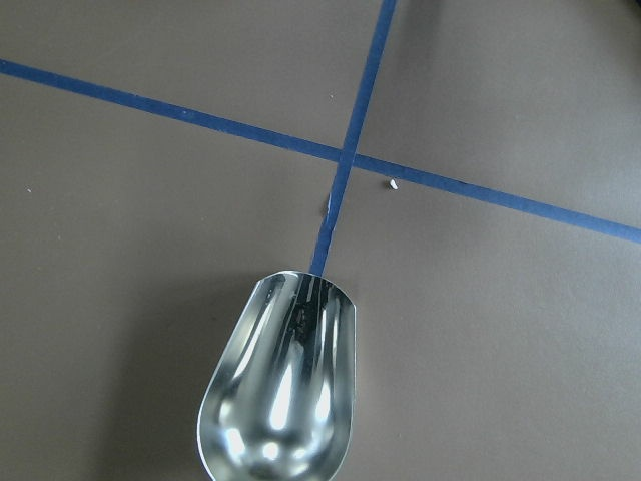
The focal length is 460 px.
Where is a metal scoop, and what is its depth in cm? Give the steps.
Location: (274, 416)
Edge pixels: (213, 375), (353, 377)
Size in the image = sqrt((353 - 213)^2 + (377 - 375)^2) = 140 px
Actual size: about 9.4 cm
Distance = focal length * actual size / size in the image = 460 * 9.4 / 140 = 30.9 cm
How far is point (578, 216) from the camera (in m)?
0.34
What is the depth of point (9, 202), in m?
0.33
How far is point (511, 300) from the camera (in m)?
0.34
